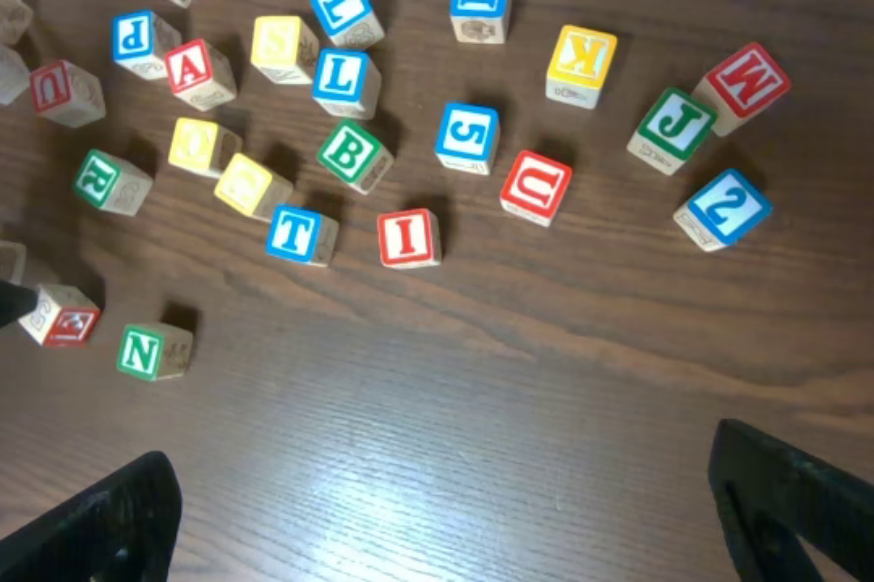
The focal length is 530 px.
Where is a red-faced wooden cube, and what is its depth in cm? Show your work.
Location: (62, 320)
Edges: (45, 344), (77, 290)
Apparent size = √((77 − 45)² + (344 − 290)²) = 63 px
Physical size ≈ 4.1 cm
Distance = focal length × physical size ÷ apparent size = 530 × 4.1 ÷ 63 = 34.5 cm
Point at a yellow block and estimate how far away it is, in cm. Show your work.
Location: (583, 55)
Edges: (555, 50), (610, 63)
Apparent size = √((610 − 555)² + (63 − 50)²) = 57 px
Physical size ≈ 3.0 cm
Distance = focal length × physical size ÷ apparent size = 530 × 3.0 ÷ 57 = 27.9 cm
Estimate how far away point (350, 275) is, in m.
0.332
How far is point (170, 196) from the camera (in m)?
0.361
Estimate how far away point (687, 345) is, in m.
0.291
